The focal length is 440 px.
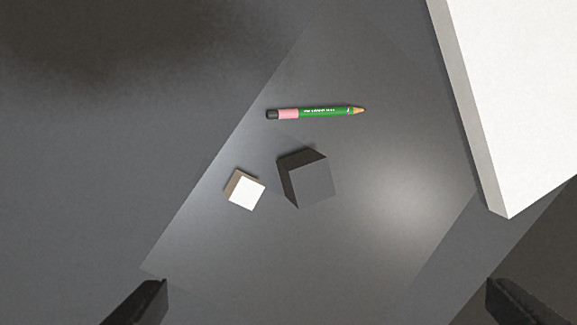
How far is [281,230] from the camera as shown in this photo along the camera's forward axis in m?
0.42

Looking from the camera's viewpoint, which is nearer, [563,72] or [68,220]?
[68,220]

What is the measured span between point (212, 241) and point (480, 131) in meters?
0.28

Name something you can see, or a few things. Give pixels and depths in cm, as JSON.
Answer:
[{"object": "pen", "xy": [312, 112], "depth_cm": 39.1}, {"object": "block", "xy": [243, 190], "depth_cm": 37.1}, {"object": "box", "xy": [514, 92], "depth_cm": 43.3}, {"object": "cube", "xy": [306, 178], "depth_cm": 37.4}]

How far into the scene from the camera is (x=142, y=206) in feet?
1.22

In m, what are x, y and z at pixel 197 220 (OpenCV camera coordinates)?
(-0.079, 0.051, 0.389)

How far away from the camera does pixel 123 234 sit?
14.59 inches

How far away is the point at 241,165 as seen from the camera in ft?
1.28

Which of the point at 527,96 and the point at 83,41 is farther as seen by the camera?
the point at 527,96

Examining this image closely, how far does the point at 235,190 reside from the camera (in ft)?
1.21

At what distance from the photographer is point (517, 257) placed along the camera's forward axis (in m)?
1.87

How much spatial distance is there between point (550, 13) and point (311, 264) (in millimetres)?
332

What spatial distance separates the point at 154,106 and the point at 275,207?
140mm

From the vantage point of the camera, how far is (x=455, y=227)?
0.49m

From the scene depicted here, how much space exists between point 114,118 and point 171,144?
48mm

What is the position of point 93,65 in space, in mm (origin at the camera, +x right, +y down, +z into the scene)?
(-146, -72, 333)

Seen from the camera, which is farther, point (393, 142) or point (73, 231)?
point (393, 142)

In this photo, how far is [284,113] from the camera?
383 mm
